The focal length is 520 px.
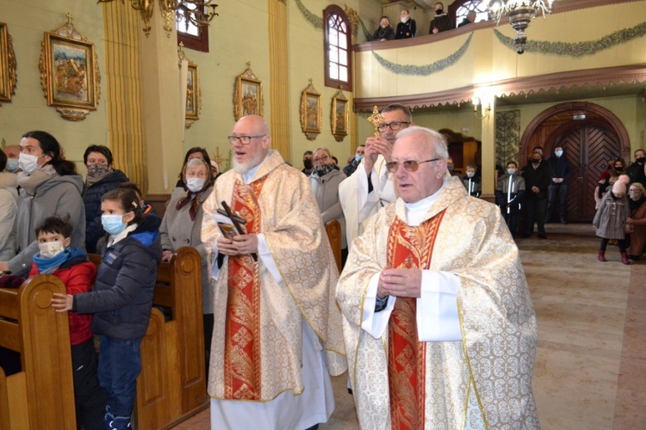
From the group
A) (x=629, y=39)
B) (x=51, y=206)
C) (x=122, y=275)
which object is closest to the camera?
(x=122, y=275)

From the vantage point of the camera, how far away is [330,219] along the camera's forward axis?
525cm

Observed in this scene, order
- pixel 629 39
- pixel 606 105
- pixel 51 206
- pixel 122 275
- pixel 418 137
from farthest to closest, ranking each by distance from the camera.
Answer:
pixel 606 105, pixel 629 39, pixel 51 206, pixel 122 275, pixel 418 137

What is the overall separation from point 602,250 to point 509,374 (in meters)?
7.55

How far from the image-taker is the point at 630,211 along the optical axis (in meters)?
8.17

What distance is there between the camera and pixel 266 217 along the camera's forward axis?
2.89 m

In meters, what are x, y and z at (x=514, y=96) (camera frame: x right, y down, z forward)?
(4.67, -2.89, 12.56)

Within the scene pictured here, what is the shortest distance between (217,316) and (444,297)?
4.73ft

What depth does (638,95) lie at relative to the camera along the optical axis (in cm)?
1274

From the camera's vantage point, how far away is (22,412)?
7.78 feet

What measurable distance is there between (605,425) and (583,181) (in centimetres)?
1273

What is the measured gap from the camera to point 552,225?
13828mm

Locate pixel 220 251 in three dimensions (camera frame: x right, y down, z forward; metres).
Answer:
(-0.56, 0.20, 2.80)

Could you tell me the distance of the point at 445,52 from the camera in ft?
40.0

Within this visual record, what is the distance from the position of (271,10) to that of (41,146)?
8.35 meters

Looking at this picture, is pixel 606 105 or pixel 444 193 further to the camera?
pixel 606 105

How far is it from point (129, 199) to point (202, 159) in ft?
4.57

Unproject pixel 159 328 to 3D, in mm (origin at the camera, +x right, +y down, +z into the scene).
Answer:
(-980, 685, 3096)

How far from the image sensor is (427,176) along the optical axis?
2125 mm

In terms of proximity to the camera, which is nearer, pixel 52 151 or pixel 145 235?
pixel 145 235

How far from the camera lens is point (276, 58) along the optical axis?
1091 centimetres

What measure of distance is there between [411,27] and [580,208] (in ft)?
22.7

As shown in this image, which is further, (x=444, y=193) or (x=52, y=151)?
(x=52, y=151)
